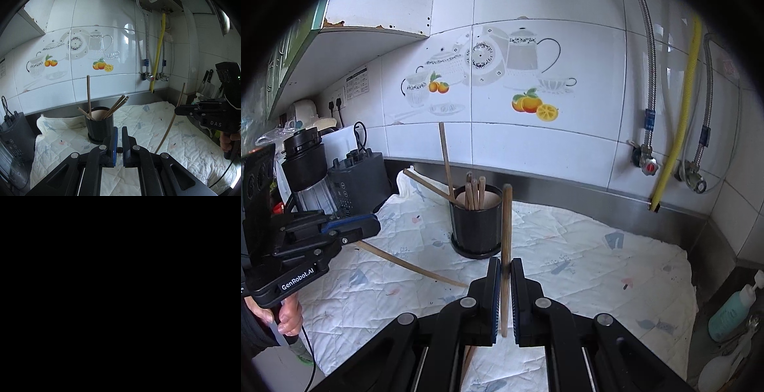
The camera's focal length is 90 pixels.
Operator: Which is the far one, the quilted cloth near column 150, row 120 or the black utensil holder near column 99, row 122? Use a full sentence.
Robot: Looking at the quilted cloth near column 150, row 120 and the black utensil holder near column 99, row 122, the one further back is the quilted cloth.
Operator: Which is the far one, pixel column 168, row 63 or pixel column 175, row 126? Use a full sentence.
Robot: Looking at pixel column 168, row 63 and pixel column 175, row 126, the one further back is pixel column 168, row 63.
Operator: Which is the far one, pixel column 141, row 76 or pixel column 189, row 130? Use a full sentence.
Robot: Looking at pixel column 141, row 76 and pixel column 189, row 130, the one further back is pixel column 141, row 76.
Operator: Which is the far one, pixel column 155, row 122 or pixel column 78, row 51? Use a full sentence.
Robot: Looking at pixel column 155, row 122 and pixel column 78, row 51, the one further back is pixel column 155, row 122.
